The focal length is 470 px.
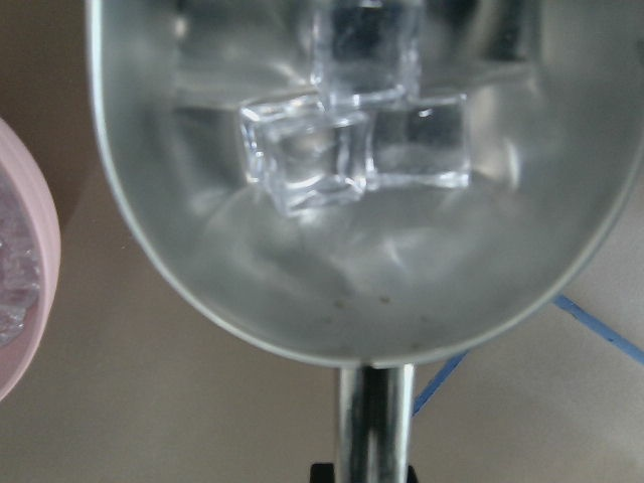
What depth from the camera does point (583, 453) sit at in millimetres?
437

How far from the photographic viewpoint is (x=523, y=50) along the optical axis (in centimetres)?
12.8

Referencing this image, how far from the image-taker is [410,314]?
9.4 cm

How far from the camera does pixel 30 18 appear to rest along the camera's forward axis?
25.3cm

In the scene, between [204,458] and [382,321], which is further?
[204,458]

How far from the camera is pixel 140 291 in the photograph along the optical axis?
0.315 meters

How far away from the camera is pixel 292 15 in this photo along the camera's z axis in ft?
0.374

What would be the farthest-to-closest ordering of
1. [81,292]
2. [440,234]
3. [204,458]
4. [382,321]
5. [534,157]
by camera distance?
[204,458]
[81,292]
[534,157]
[440,234]
[382,321]

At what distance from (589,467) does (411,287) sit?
0.465 m

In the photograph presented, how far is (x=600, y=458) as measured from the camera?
0.443 m

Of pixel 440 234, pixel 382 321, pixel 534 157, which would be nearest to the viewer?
pixel 382 321

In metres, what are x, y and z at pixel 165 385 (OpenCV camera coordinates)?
(-0.116, 0.108, 0.343)

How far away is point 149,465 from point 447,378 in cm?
24.7

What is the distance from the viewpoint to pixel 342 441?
0.082 metres

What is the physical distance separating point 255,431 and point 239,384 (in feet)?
0.151

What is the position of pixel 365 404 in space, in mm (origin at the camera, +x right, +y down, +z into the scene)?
(7, 28, 78)

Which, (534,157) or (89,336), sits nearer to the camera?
(534,157)

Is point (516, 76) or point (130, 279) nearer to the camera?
point (516, 76)

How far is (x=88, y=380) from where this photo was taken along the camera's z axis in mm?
331

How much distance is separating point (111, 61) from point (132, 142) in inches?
0.80

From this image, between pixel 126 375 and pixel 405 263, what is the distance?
0.957ft

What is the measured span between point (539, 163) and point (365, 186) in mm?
64

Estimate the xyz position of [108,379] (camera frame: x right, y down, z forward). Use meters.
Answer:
(-0.154, 0.100, 0.333)
